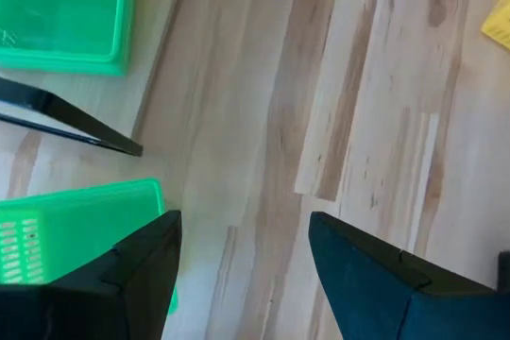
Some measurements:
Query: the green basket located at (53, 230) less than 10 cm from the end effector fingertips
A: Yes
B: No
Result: B
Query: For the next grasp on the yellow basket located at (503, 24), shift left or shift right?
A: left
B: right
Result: B
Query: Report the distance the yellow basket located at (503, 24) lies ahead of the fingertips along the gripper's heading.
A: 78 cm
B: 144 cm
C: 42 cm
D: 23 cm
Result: D
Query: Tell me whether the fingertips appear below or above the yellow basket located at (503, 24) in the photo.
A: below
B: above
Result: A
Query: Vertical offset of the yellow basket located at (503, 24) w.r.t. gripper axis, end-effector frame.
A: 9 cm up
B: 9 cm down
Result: A
